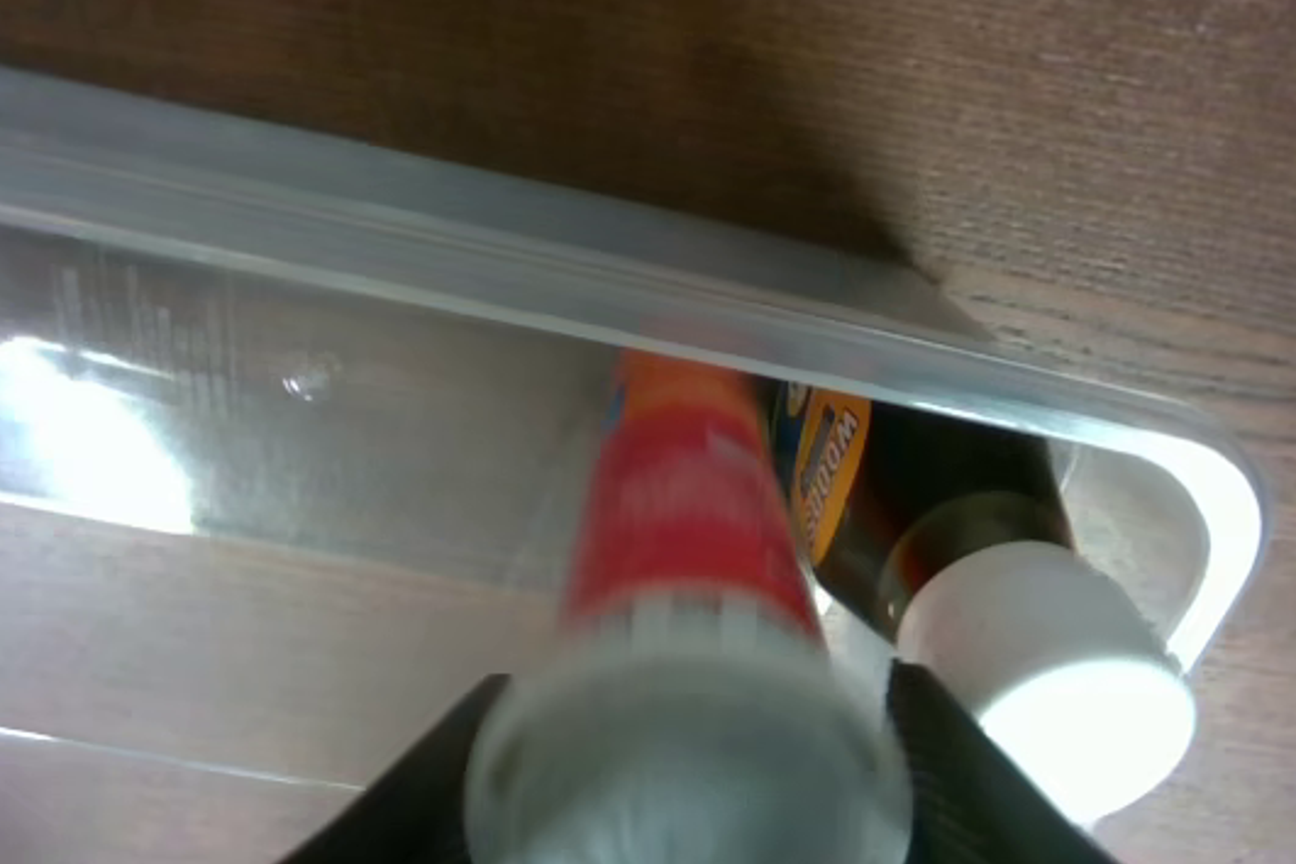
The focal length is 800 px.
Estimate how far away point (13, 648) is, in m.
0.244
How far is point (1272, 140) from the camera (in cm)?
17.0
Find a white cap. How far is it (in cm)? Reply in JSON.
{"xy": [1028, 633], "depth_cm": 8.6}
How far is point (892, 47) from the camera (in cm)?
16.4
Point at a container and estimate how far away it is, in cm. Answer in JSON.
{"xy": [247, 464], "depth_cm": 21.2}
